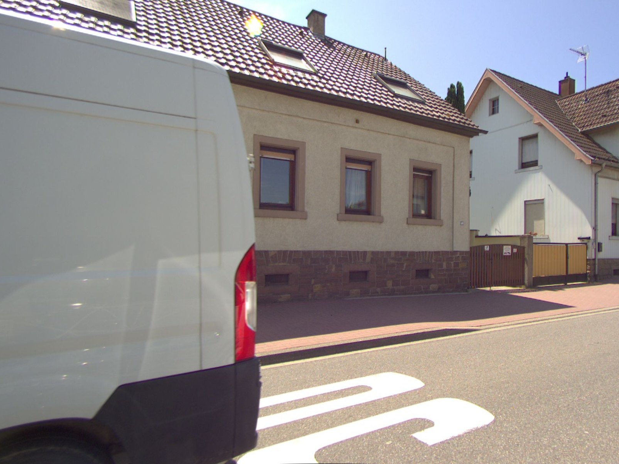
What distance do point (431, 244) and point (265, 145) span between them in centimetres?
929

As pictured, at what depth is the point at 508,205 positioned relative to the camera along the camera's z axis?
1783 centimetres

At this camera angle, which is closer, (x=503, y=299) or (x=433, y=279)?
(x=503, y=299)

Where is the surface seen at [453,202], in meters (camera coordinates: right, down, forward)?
(4.27, -0.85, 11.05)

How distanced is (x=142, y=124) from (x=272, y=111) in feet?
2.26

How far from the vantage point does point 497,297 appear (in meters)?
9.61

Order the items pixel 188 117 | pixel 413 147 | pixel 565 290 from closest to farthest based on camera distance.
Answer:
pixel 188 117, pixel 413 147, pixel 565 290

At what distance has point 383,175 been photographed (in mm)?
9783

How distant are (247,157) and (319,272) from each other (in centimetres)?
77

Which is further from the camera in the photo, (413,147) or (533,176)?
(533,176)

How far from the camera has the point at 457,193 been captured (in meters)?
11.1

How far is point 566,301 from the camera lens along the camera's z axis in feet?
30.1

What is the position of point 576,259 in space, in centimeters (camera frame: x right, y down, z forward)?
(1053, 105, 1448)

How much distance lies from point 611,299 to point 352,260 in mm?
7092

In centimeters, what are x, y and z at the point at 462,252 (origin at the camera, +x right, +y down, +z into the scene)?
(461, 59, 1122)

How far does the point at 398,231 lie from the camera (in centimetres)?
1006

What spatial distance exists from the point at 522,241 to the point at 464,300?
5358mm

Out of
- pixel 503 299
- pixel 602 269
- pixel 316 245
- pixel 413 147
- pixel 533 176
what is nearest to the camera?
pixel 316 245

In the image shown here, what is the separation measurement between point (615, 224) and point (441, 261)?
1095 cm

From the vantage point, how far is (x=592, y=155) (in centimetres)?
1448

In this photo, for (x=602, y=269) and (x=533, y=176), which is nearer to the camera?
(x=602, y=269)

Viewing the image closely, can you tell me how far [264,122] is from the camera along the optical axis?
2146mm

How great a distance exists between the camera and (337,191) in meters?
9.17
